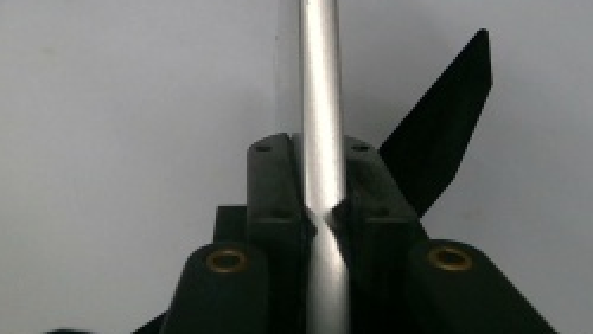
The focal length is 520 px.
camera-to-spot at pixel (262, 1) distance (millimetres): 280
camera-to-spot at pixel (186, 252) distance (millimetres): 260
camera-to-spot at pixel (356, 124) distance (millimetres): 267
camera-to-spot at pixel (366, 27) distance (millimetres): 275
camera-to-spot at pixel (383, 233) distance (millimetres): 77
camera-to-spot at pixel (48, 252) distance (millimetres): 264
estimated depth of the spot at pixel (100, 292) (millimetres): 259
